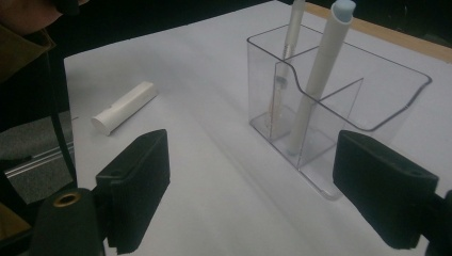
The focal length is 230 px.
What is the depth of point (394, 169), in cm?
6.7
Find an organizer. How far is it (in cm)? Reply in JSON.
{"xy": [374, 88], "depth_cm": 18.2}
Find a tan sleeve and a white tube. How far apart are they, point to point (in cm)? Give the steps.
Tan sleeve: at (20, 50), depth ≈ 28.0 cm
White tube: at (123, 109), depth ≈ 28.4 cm
Difference across the image ≈ 14.2 cm
Depth difference = 28.4 − 28.0 = 0.4 cm
Straight-line distance = √(difference across the image² + depth difference²) = √(14.2² + 0.4²) = 14.2 cm
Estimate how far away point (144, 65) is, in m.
0.39
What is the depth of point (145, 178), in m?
0.07
